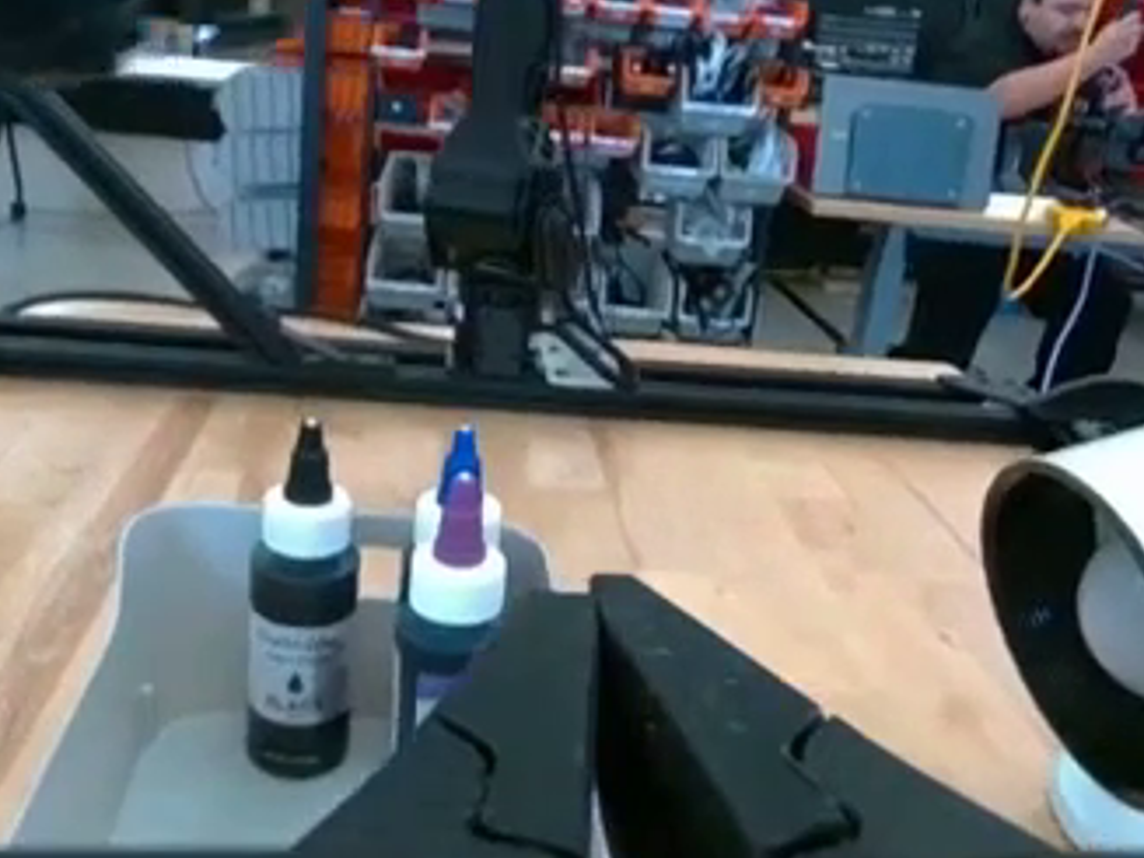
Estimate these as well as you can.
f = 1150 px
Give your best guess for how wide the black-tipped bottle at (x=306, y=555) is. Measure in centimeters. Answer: 3.1 cm
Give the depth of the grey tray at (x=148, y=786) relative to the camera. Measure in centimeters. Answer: I'd say 36.3 cm.
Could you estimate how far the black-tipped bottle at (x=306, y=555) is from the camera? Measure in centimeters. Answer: Maybe 34.8 cm.
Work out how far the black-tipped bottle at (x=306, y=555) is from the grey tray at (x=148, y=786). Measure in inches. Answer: roughly 3.7 in
